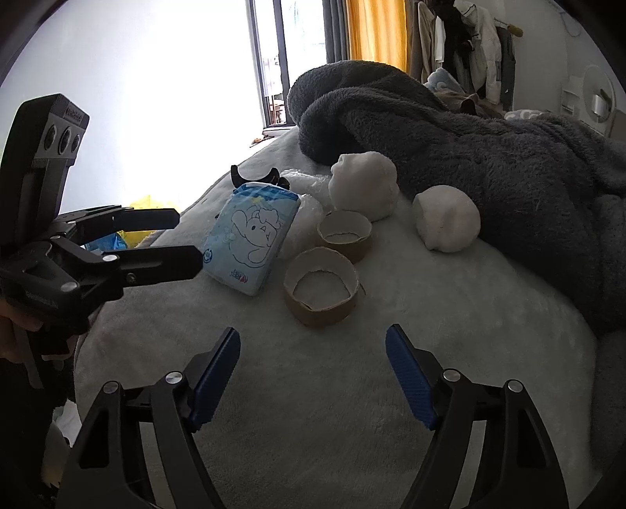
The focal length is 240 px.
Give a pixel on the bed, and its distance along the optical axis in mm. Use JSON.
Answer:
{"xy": [313, 411], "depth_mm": 103}

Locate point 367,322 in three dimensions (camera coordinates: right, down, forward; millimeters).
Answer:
(33, 35, 141)

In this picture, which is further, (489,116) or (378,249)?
(489,116)

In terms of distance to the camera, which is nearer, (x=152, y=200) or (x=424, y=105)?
(x=424, y=105)

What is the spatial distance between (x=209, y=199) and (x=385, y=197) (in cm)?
21.7

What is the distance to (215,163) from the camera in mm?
1549

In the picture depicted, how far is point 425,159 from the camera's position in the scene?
0.733 feet

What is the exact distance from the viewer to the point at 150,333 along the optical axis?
13.6 cm

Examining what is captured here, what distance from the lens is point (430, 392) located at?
65 mm

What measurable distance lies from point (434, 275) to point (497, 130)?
0.803ft

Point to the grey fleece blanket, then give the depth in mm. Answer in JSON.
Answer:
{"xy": [509, 165], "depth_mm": 178}

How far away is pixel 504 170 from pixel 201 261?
0.281 meters

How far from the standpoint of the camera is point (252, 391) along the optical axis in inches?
4.34

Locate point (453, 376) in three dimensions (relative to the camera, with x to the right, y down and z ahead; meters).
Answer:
(0.051, 0.040, 0.069)

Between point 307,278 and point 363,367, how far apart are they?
7.3cm

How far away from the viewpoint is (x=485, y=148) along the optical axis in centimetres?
20.4

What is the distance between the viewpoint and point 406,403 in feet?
0.337

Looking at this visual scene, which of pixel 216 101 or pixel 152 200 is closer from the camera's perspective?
pixel 152 200

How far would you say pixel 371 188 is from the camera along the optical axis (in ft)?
0.644
